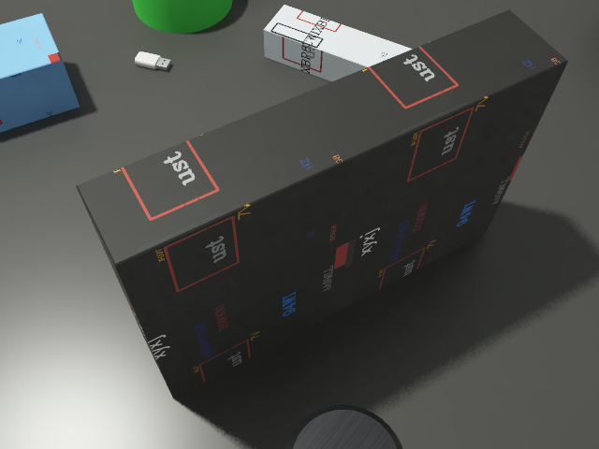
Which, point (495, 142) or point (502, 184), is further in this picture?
point (502, 184)

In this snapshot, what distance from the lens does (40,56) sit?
591 mm

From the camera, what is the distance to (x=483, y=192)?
1.616ft

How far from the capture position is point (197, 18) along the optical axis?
0.693 m

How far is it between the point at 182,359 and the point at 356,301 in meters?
0.157

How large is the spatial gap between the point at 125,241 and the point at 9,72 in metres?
0.342

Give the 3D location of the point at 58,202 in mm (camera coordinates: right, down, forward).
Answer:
(-215, -20, 578)

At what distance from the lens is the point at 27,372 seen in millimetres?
490

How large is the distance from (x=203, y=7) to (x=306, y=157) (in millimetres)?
398

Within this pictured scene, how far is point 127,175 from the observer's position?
1.134 ft

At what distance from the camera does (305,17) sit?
66.6 cm

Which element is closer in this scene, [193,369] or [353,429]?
[353,429]

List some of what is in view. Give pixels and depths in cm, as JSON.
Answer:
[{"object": "USB stick", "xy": [152, 61], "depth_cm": 66.7}]

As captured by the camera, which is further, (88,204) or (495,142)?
(495,142)

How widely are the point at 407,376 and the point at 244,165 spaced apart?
0.771ft

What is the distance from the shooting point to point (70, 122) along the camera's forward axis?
0.631m

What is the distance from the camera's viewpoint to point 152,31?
70.5 cm

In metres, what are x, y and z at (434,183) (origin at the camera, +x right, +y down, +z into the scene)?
(0.091, -0.027, 0.436)
